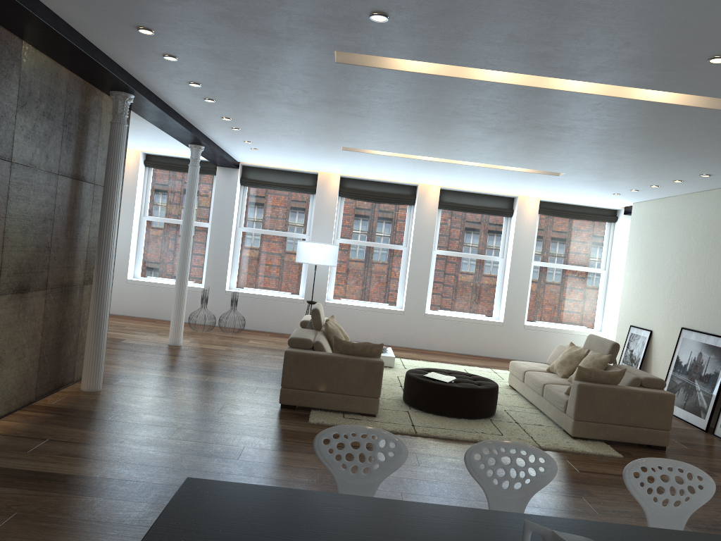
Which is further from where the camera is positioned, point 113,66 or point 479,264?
point 479,264

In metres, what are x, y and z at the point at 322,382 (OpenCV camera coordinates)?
(-0.38, 1.11, 6.21)

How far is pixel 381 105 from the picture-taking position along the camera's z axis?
18.7 feet

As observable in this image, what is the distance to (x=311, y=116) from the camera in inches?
258

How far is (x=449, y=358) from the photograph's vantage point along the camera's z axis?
1077 centimetres

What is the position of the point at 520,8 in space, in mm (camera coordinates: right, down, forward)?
(836, -1369, 3260)

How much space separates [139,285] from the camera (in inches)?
447

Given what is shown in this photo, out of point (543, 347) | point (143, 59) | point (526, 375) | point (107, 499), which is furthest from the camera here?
point (543, 347)

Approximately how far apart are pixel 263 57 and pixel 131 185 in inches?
294

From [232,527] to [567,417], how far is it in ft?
17.1

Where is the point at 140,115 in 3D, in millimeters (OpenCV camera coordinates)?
(-2506, -1760, 7111)

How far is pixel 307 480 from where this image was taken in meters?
4.40

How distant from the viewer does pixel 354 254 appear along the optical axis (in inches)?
462

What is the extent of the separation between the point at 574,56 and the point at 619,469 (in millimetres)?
3626

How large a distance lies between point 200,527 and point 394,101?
432 centimetres

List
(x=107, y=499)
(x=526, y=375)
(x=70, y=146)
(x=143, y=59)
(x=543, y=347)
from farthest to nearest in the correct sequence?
(x=543, y=347) → (x=526, y=375) → (x=70, y=146) → (x=143, y=59) → (x=107, y=499)

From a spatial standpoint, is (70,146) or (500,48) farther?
(70,146)

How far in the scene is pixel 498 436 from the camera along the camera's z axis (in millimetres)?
6067

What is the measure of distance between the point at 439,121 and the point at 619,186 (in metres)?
4.00

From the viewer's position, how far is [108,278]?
6.06 metres

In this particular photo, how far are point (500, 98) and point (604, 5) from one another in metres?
1.91

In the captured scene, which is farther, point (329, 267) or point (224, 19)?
point (329, 267)

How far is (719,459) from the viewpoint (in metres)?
6.23
